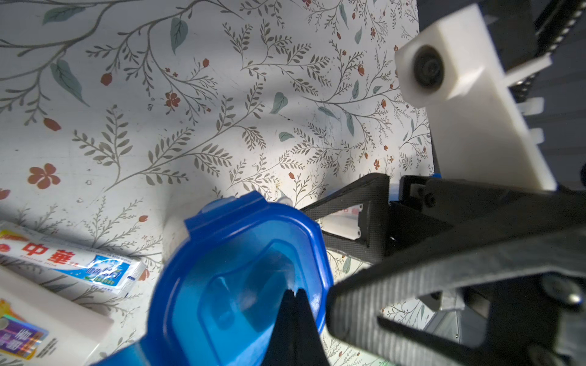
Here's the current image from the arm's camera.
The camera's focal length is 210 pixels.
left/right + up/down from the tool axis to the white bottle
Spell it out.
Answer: Sixteen centimetres left, then six centimetres down.
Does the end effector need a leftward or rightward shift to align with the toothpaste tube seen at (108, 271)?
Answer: Left.
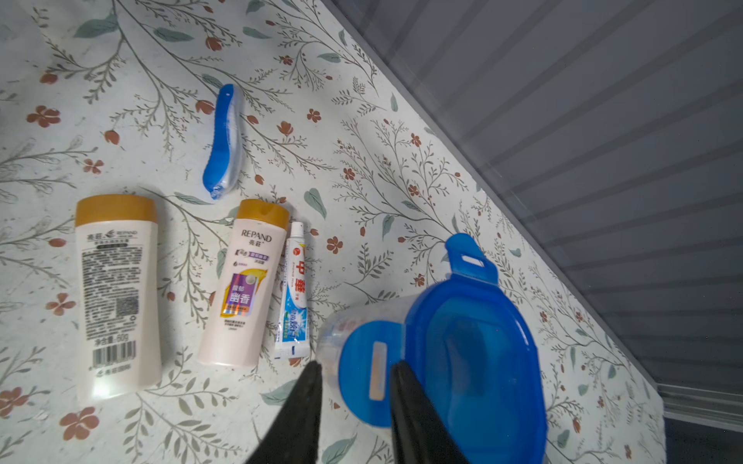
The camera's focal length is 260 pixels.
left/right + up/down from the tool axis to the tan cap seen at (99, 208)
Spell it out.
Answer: Seventeen centimetres left, then two centimetres up.
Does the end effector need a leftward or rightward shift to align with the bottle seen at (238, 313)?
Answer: Left.
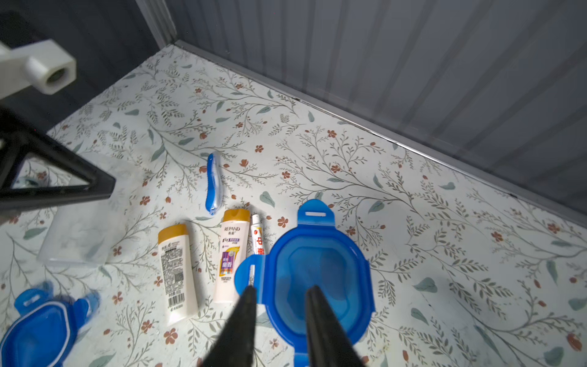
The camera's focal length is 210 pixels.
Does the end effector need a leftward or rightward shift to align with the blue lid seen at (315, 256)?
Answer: Right.
